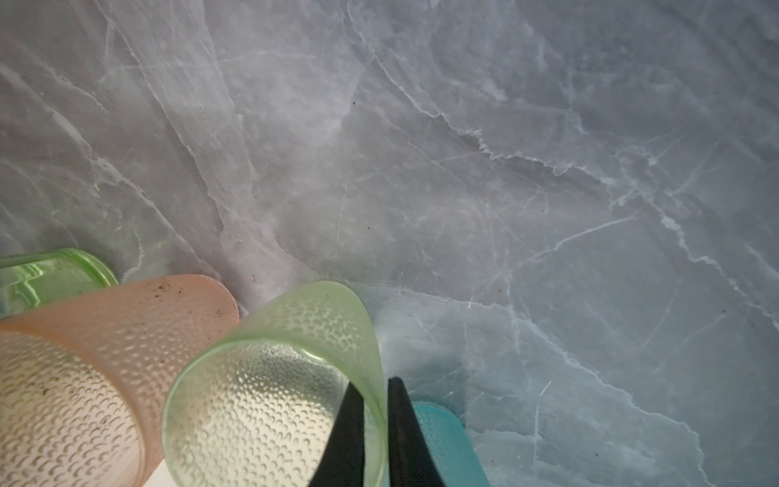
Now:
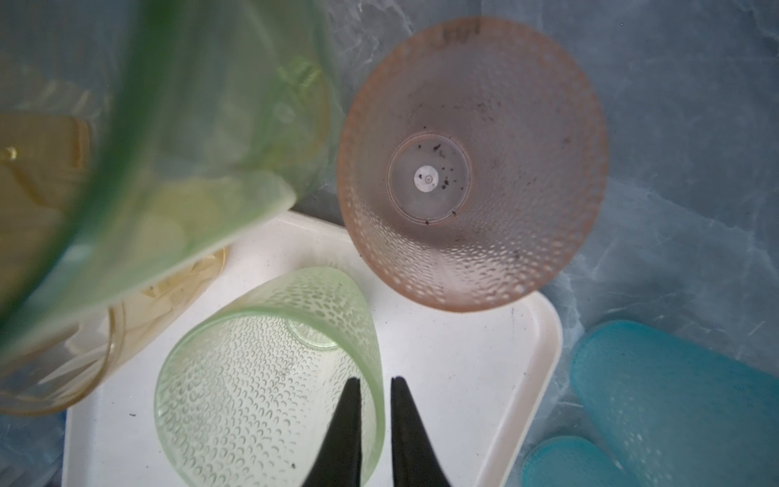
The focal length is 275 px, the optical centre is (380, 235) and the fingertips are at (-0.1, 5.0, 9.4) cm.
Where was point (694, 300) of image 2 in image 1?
[477, 374]
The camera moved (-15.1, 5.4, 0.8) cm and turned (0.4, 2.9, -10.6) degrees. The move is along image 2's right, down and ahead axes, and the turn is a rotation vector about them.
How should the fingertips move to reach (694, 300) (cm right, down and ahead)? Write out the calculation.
Same point in image 1: (477, 374)
Lens distortion: small
Without the rotation = (477, 374) rotated by (-0.4, -2.9, 10.6) degrees = (435, 389)
Shift in x = 435 - 694 = -259 px
Pixels from centre = 435 - 380 = 55 px
Depth = (focal length × move right - pixels from centre × move ahead) / shift = (275 × (-15.1) - 55 × 0.8) / (-259) = (-4152.5 - 44) / (-259) = -4196.5 / (-259) = 16.2 cm
Right of the camera ≈ 18.7 cm
Down from the camera ≈ 3.6 cm
Offset = (right, down, depth) - fingertips = (18.7, 3.6, 16.2) - (-0.1, 5.0, 9.4) = (18.8, -1.4, 6.8) cm
Between the fingers? no
